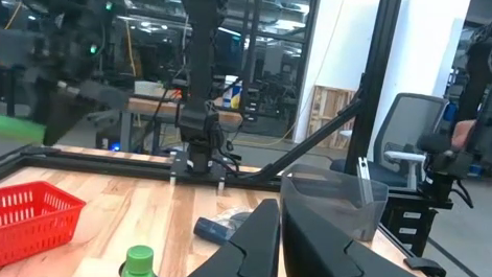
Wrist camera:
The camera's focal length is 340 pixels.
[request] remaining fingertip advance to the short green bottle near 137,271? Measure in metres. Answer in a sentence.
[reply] For the fingertips to be even with the short green bottle near 137,271, the arm must advance 0.145 m.
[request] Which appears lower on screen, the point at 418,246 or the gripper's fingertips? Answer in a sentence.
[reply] The point at 418,246 is lower in the picture.
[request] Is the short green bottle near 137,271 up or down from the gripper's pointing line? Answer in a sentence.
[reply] In the end effector's frame, the vertical direction toward the short green bottle near 137,271 is down.
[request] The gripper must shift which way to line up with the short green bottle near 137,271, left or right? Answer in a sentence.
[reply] To grasp the short green bottle near 137,271, the jaws have to slide left.
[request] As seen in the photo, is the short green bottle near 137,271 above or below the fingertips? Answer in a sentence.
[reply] The short green bottle near 137,271 appears below the fingertips in the photo.
